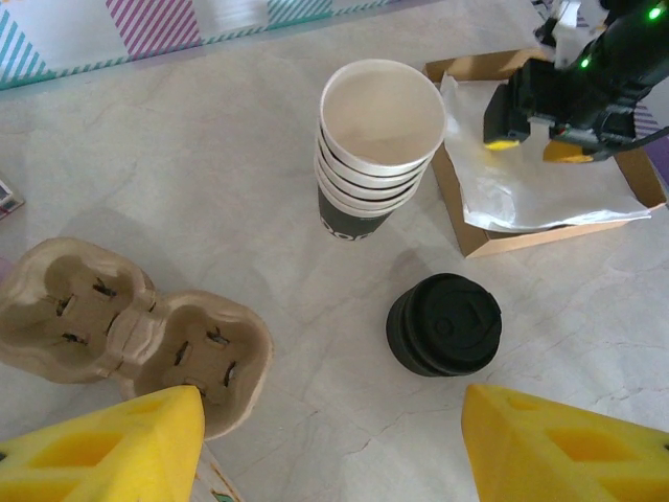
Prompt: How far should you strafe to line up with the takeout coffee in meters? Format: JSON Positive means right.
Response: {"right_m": 0.097}

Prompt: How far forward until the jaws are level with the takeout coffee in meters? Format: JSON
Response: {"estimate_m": 0.214}

